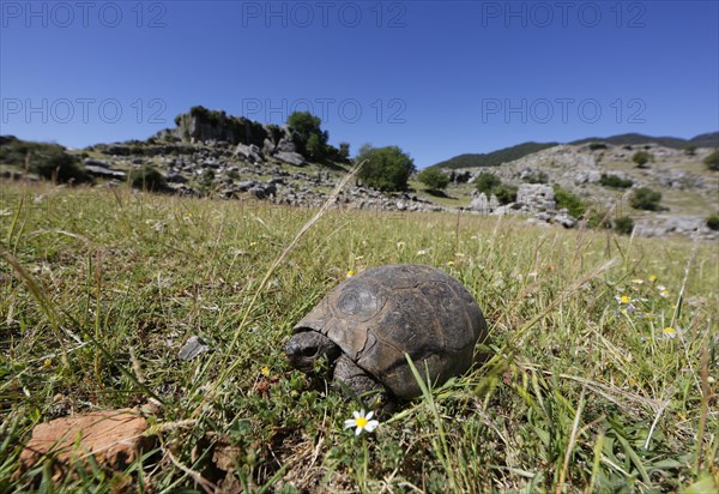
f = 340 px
Could you tell me the width of the tortoise shell at pixel x=402, y=324? (in cm)
12.0
From the camera, how far is the rock at pixel x=86, y=439? (in cm)
28.3
